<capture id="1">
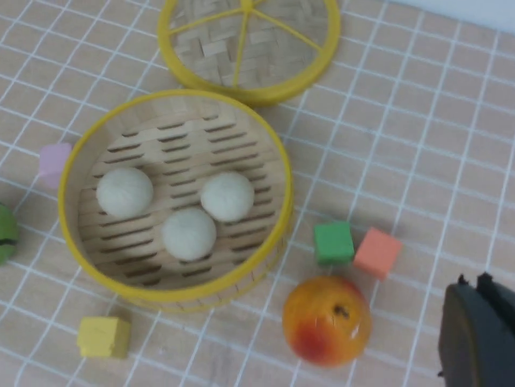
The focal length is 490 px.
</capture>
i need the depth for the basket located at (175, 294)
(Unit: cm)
Approximately 43.0 cm.

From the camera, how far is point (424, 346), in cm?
Maybe 45.5 cm.

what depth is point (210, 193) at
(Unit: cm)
Its depth is about 47.8 cm.

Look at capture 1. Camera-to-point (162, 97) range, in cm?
That's 51.6 cm.

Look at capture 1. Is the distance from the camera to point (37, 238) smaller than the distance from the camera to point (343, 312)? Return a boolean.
False

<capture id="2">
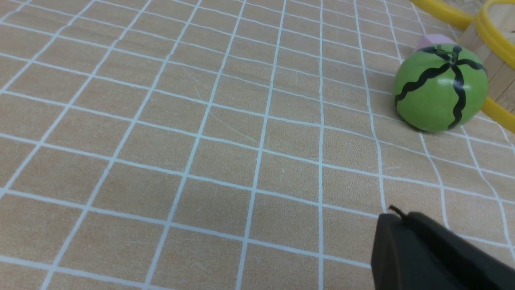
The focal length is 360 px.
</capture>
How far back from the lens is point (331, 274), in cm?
Close to 21.8 cm.

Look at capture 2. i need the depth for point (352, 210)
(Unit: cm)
I'd say 25.5 cm.

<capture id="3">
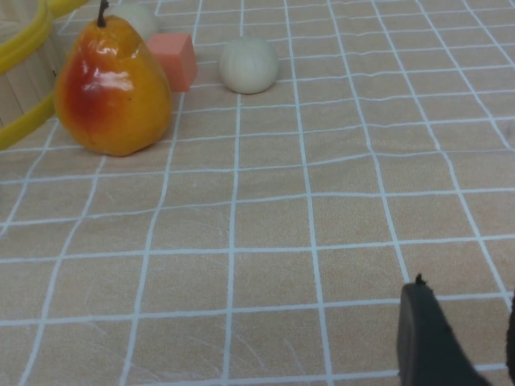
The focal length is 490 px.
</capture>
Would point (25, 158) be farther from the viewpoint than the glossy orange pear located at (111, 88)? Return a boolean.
True

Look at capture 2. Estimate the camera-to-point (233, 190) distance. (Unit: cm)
24.4 cm or so.

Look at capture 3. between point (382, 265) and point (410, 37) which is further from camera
Point (410, 37) lies farther out.

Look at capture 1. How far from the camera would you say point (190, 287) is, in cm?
Somewhere near 46.5 cm.

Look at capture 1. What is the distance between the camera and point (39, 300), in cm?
Somewhere near 50.9 cm.

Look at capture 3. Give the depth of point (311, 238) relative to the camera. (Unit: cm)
Roughly 29.1 cm.

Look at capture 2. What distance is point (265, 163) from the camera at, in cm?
Maybe 26.7 cm.

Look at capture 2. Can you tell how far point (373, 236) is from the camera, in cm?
About 24.3 cm.

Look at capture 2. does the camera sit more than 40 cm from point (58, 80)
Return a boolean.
False

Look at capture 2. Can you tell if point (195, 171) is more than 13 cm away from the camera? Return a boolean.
True

